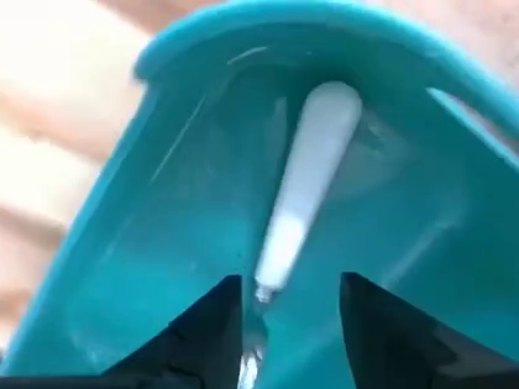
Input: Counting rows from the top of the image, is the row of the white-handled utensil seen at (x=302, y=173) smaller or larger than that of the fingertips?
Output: Smaller.
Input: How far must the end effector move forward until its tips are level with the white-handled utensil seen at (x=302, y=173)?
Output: 5.0 centimetres.
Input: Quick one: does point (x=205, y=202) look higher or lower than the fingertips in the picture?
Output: Higher.
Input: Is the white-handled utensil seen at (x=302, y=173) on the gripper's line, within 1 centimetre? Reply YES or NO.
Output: NO.
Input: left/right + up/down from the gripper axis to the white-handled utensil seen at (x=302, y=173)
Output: 0.7 centimetres right, 2.1 centimetres up.
